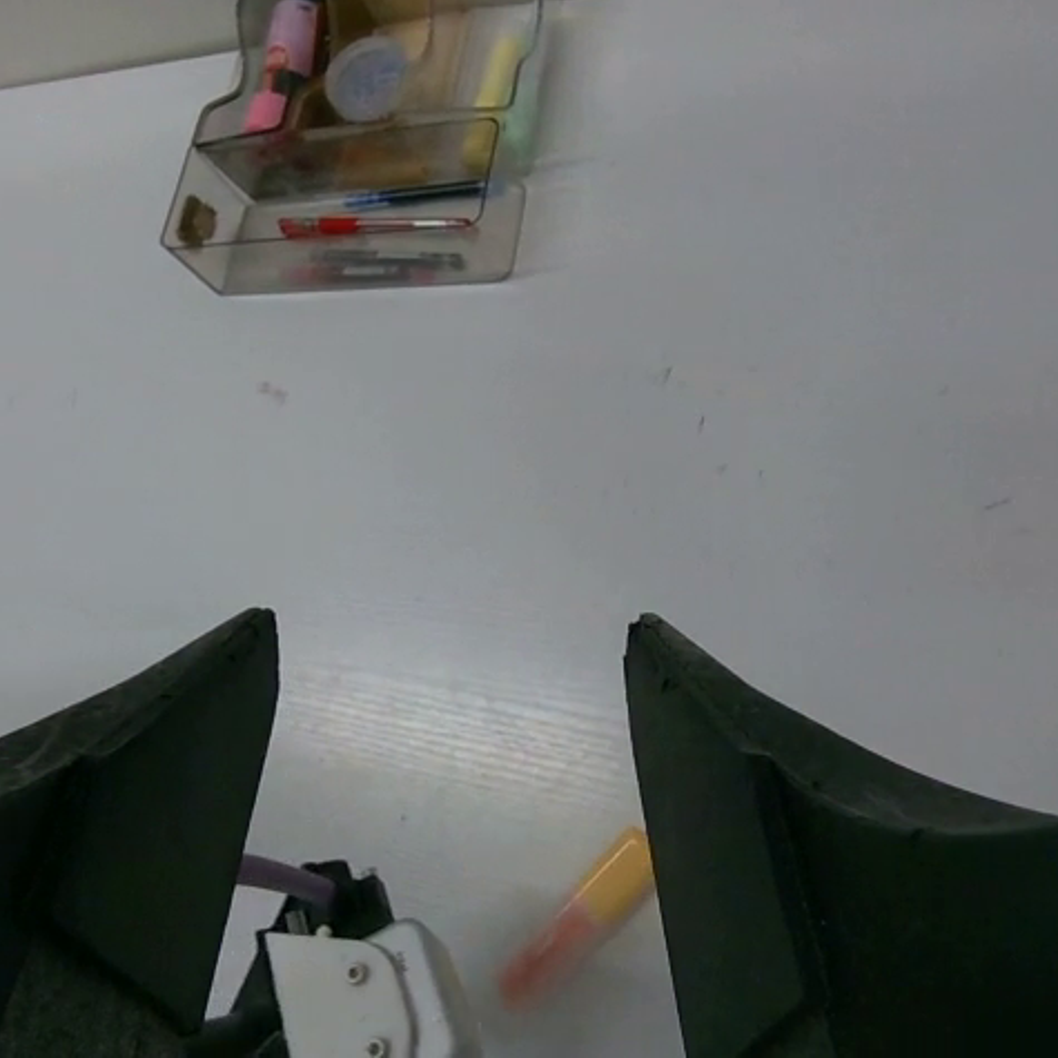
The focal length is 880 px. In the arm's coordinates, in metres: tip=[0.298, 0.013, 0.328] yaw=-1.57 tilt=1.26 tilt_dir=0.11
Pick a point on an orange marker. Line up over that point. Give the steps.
Orange marker: at (620, 880)
Going straight down, the gripper lands at: (685, 778)
Error right in the image ~ -0.032 m
Error up in the image ~ -0.047 m
Image right, in the arm's axes = (cos(yaw), sin(yaw)) = (cos(-1.57), sin(-1.57)) = (0.001, -1.000)
Image up, in the arm's axes = (-sin(yaw), cos(yaw)) = (1.000, 0.001)
Move = error right * image right + error up * image up = -0.032 * (0.001, -1.000) + (-0.047) * (1.000, 0.001) = (-0.047, 0.032) m
Target = tip + move = (0.298, 0.013) + (-0.047, 0.032) = (0.251, 0.045) m
Length of the move = sqrt((-0.047)**2 + 0.032**2) = 0.057 m
Already lined up (within 0.02 m)? 0.057 >= 0.02, so no
